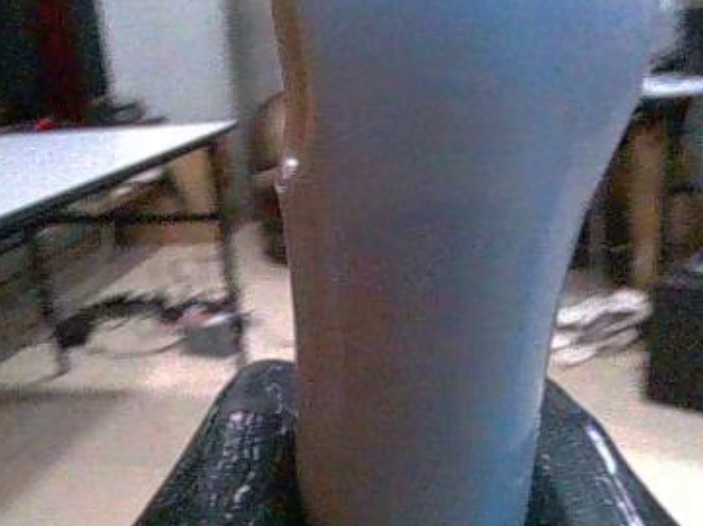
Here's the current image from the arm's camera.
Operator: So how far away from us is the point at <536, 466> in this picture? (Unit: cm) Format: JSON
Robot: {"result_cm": 7.2}
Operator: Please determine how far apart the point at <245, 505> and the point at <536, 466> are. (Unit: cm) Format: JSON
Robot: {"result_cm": 2.7}
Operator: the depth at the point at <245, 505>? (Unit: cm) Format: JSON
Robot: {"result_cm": 6.3}
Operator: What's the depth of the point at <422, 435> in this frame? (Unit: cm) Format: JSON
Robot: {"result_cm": 5.7}
